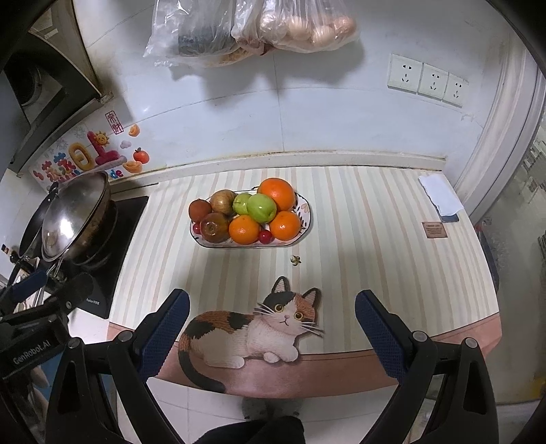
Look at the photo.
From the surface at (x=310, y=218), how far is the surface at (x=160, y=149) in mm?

473

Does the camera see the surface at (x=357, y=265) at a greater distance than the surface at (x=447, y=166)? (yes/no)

No.

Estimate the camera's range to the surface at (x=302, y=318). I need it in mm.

357

